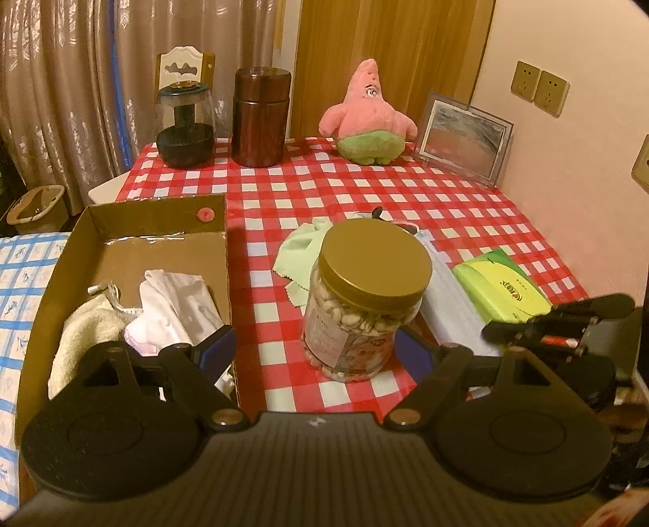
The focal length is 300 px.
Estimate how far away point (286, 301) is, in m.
0.365
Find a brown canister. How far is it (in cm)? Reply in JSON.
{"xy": [262, 90], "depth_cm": 49.6}
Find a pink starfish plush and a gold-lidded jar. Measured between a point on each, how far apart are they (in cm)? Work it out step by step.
Pink starfish plush: pixel (368, 130), depth ≈ 58.3 cm
Gold-lidded jar: pixel (370, 275), depth ≈ 22.2 cm
Offset across the image ≈ 28.3 cm
Depth offset = 58.3 − 22.2 = 36.1 cm
Total distance = √(offset across the image² + depth offset²) = √(28.3² + 36.1²) = 45.9 cm
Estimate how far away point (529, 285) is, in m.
0.300
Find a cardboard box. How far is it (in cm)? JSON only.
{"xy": [116, 242], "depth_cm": 38.6}
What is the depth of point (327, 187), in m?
0.563
